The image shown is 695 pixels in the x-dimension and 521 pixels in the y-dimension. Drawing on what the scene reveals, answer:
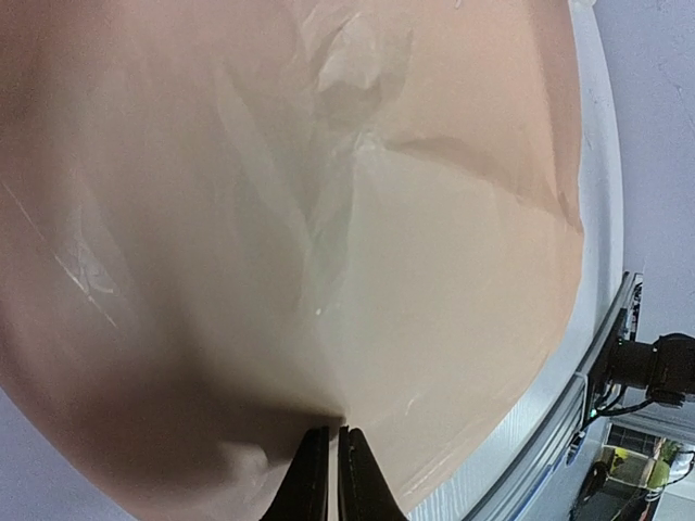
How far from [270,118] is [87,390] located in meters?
0.108

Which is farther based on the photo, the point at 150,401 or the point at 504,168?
the point at 504,168

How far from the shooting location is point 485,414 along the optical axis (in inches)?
8.48

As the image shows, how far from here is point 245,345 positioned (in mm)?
124

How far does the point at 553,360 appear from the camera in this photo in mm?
283

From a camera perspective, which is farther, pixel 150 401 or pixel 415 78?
pixel 415 78

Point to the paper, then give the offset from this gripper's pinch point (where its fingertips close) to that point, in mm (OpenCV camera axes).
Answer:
(380, 271), offset (18, -44, 63)

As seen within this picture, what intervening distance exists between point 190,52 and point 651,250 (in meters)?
0.668

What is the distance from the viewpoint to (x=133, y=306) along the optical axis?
0.099m

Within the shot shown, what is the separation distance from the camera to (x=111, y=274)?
0.095m

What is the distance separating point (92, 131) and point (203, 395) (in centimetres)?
9.2

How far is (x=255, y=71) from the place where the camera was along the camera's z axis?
0.115 m

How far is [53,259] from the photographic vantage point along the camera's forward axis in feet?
0.275

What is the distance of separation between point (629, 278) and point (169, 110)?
681mm

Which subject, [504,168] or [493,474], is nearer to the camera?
[504,168]

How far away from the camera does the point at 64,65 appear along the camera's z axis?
0.078m

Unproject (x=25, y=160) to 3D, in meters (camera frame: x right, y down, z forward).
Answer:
(-0.087, -0.026, 0.075)

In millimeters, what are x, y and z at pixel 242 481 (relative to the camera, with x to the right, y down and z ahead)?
(-38, 92, 126)
